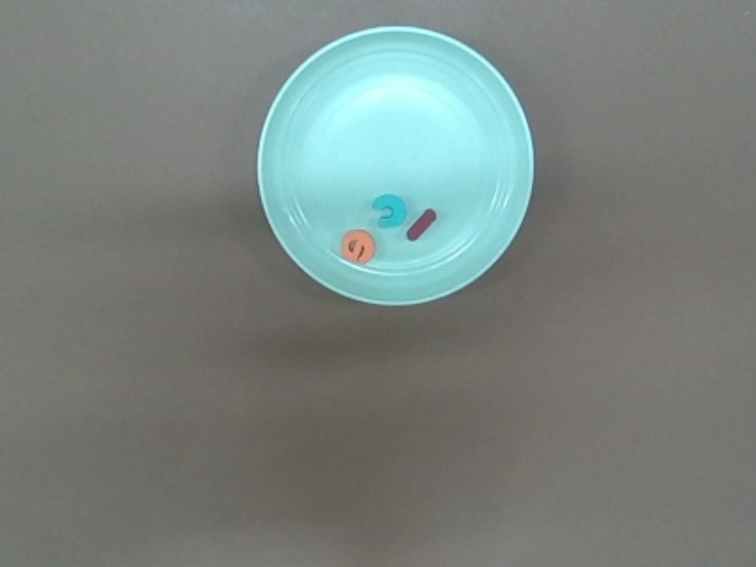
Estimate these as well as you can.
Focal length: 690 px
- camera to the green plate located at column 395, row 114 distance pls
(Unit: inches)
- 19.6 inches.
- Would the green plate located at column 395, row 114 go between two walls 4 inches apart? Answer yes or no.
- No.
